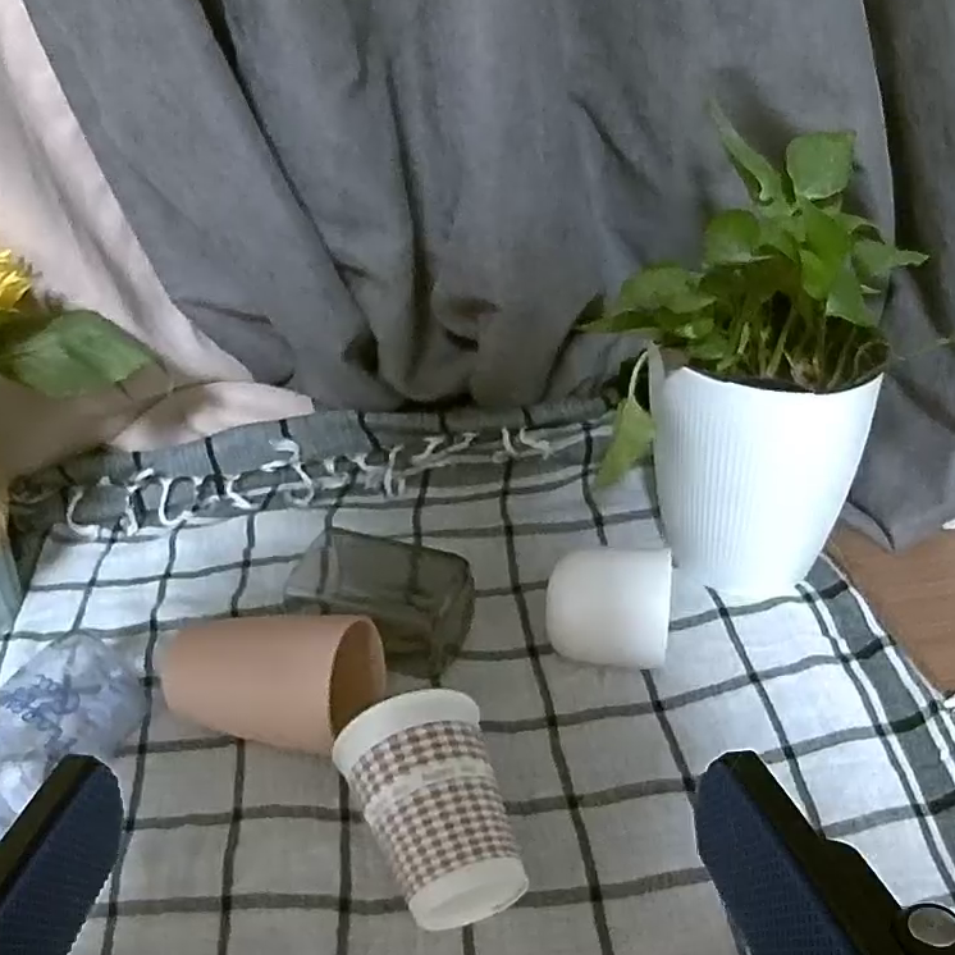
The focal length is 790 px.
**Which way does the small white cup near (607, 608) slide in the picture if it's pulled toward the tan cup near (274, 681), right or left?**
left

**From the camera's view, which way should the checked paper cup near (441, 816) not be slid if it is meant to get closer to the tan cup near (274, 681) sideways: right or left?**
right

